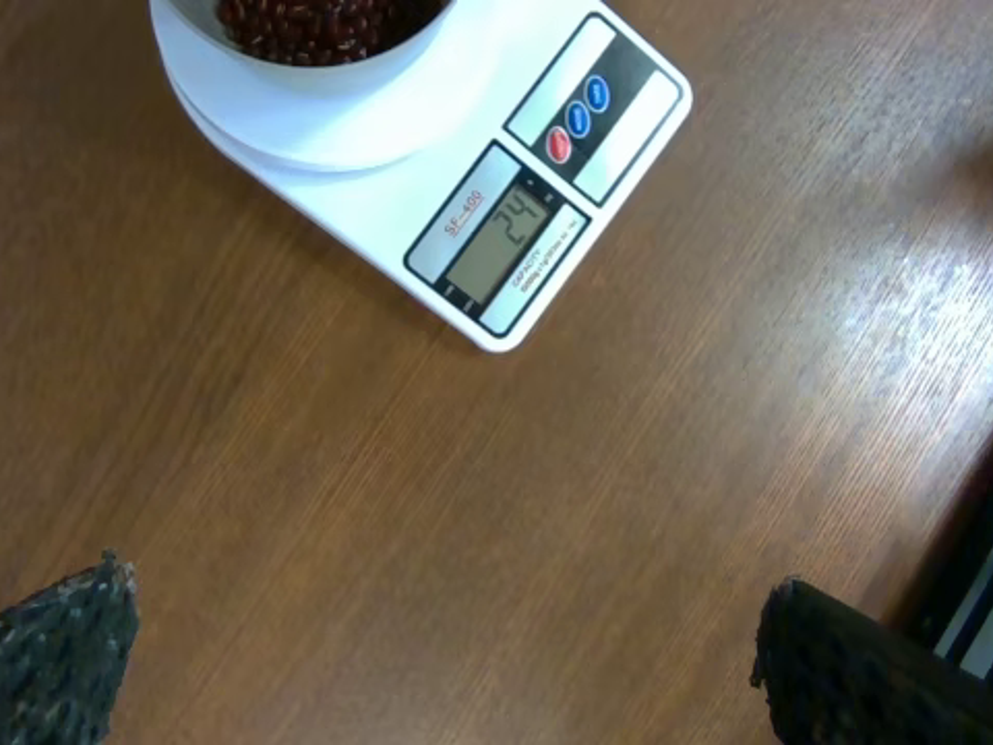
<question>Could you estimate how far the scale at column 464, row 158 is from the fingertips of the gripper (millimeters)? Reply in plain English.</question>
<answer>Distance from the fingertips to the scale: 230 mm.</answer>
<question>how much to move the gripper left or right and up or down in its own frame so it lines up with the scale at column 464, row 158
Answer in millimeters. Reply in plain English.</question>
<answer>You'd move 3 mm right and 28 mm up.</answer>
